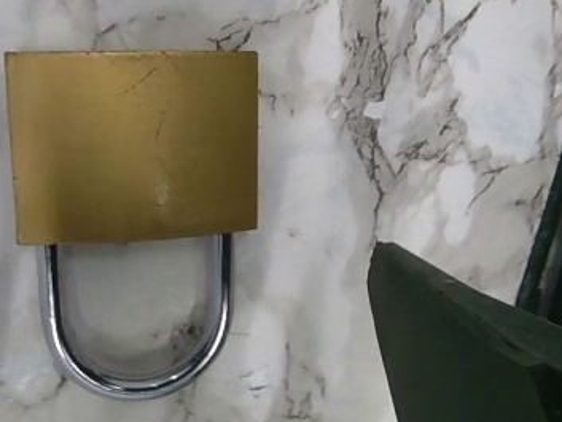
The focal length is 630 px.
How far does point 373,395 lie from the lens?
0.720 feet

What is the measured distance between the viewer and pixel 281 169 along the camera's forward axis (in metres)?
0.192

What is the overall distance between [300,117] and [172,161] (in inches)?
1.87

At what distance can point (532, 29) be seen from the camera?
0.695 feet

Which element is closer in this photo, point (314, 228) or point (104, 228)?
point (104, 228)

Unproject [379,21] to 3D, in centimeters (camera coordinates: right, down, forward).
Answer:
(3.0, -5.8, 19.3)

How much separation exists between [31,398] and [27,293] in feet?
0.107

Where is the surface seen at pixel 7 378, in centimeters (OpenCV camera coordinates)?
(-8.0, 4.9, 17.6)

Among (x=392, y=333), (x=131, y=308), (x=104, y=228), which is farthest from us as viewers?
(x=131, y=308)

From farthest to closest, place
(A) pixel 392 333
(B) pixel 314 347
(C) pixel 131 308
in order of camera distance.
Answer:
(B) pixel 314 347 → (C) pixel 131 308 → (A) pixel 392 333

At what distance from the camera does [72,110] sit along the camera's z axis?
0.490 feet

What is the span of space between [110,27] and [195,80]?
0.031 metres

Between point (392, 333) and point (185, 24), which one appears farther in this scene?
point (185, 24)

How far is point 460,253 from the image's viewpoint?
22.0 centimetres

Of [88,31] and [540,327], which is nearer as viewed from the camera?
[540,327]

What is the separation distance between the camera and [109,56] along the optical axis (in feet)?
0.493

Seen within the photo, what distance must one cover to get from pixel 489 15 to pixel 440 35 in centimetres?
1.9

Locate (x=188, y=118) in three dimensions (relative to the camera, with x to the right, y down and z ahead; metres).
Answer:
(-0.024, -0.024, 0.161)

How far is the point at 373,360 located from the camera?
0.217 metres

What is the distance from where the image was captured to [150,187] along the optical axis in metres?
0.160

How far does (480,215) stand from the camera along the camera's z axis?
0.219 m

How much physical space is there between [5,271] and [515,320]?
0.132 metres

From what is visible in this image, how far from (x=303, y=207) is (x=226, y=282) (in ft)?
0.109
